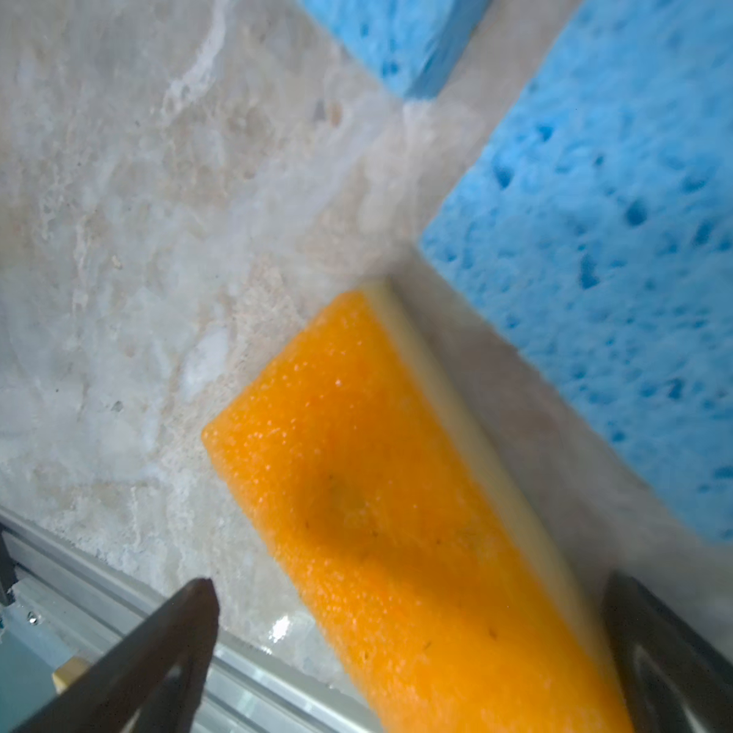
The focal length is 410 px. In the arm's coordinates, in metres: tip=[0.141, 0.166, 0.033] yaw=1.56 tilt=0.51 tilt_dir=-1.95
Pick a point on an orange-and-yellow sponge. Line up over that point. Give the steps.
Orange-and-yellow sponge: pixel (382, 502)
Spot straight below the gripper: (406, 601)
Offset right in the picture ≈ -0.006 m
Offset up in the picture ≈ 0.022 m
Picture right, in the arm's axes = (cos(yaw), sin(yaw)) = (cos(1.56), sin(1.56)) = (0.011, 1.000)
Picture up, in the arm's axes = (-sin(yaw), cos(yaw)) = (-1.000, 0.011)
Move = offset right · picture right + offset up · picture up = -0.006 · (0.011, 1.000) + 0.022 · (-1.000, 0.011) = (-0.022, -0.006) m
Target = tip + move = (0.141, 0.166) + (-0.022, -0.006) = (0.119, 0.160) m
Distance to move = √((-0.022)² + (-0.006)²) = 0.023 m
Lined up to begin with (within 0.02 m)? 0.023 ≥ 0.02, so no
